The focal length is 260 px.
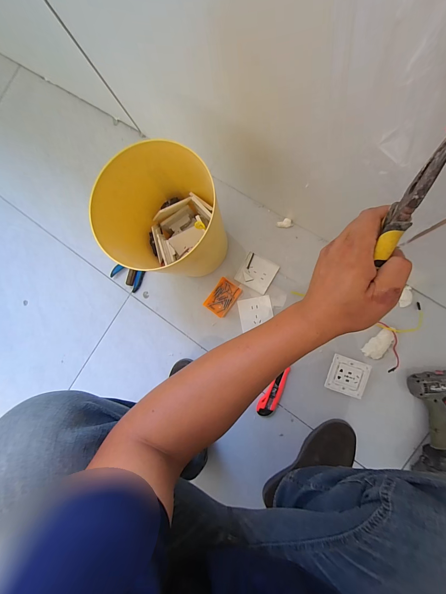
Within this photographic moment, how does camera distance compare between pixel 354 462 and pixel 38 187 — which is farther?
pixel 38 187

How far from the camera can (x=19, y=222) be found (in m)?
0.845

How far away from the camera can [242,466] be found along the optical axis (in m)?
0.647

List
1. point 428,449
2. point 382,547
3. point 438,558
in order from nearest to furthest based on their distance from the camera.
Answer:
point 438,558 → point 382,547 → point 428,449

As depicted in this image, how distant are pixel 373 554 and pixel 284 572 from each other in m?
0.102

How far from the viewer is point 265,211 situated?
0.690m

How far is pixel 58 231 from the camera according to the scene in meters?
0.805

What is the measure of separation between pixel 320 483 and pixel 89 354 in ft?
2.206

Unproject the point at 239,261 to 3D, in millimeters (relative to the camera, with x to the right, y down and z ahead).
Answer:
(45, -96, 688)

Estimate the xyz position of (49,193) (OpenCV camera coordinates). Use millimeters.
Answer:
(-553, -330, 822)

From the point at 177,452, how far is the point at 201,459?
339mm

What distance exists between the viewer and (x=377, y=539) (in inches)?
10.59

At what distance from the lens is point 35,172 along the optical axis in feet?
2.735

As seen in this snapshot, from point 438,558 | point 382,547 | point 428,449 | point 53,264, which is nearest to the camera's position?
point 438,558

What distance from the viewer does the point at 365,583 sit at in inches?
10.33

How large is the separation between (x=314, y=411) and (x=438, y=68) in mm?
640

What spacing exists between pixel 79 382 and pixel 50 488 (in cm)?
59.9

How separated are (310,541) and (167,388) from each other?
0.279m

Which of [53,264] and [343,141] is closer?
[343,141]

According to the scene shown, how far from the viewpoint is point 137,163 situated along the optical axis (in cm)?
48.7

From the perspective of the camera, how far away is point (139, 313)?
74.6cm

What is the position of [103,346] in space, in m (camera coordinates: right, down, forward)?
(-0.354, 0.146, 0.764)

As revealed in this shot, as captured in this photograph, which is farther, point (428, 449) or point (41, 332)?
point (41, 332)
